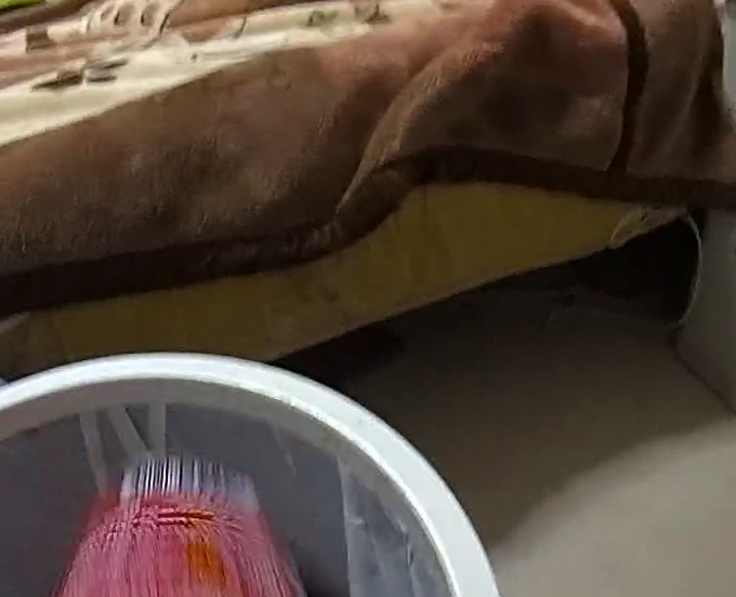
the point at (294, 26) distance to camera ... 831 mm
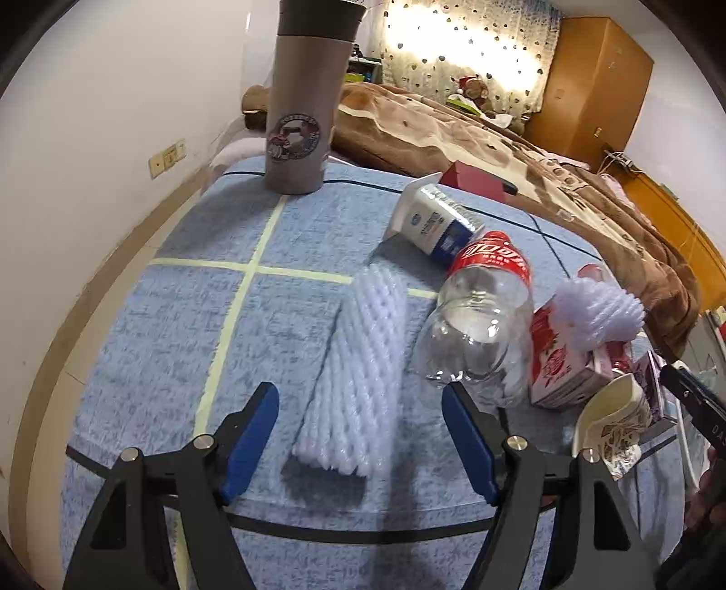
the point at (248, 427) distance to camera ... 80 mm
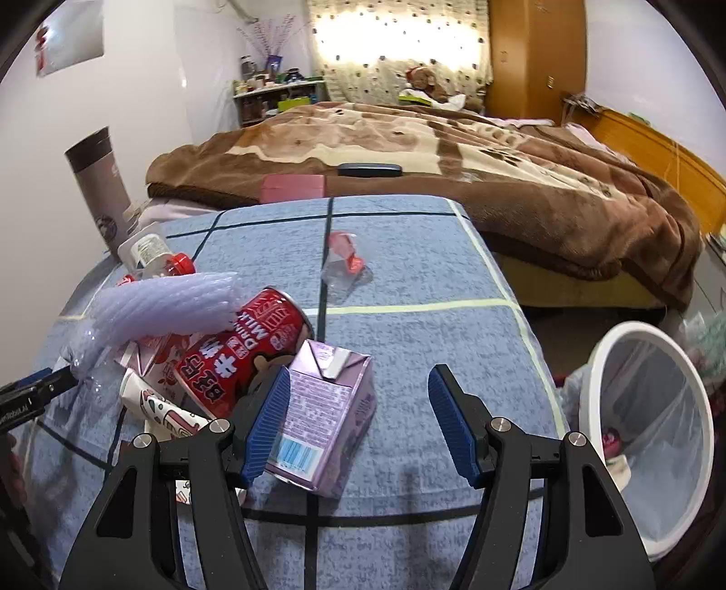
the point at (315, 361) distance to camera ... 129 mm
